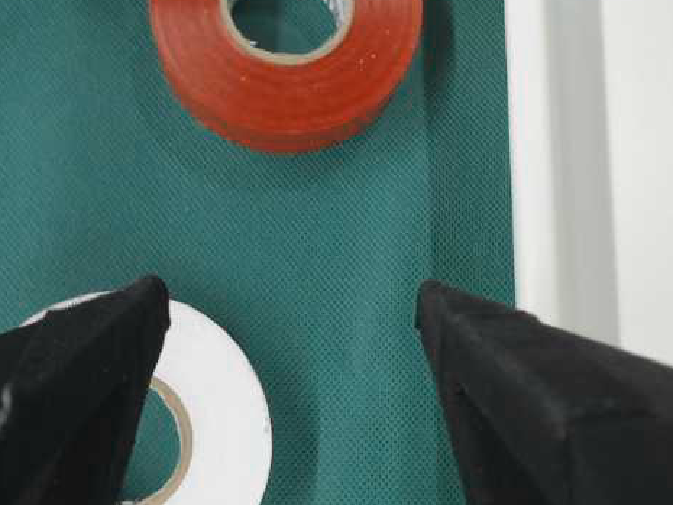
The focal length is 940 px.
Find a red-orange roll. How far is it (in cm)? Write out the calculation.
Location: (272, 103)
Edge pixels: (154, 31), (420, 31)
Span in the image = 420 − 154 = 266 px
True span ≈ 7.1 cm
Depth = focal length × true span ÷ span in the image = 940 × 7.1 ÷ 266 = 25.1 cm
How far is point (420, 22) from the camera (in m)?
0.26
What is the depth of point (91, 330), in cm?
11.9
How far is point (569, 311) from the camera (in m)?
0.26
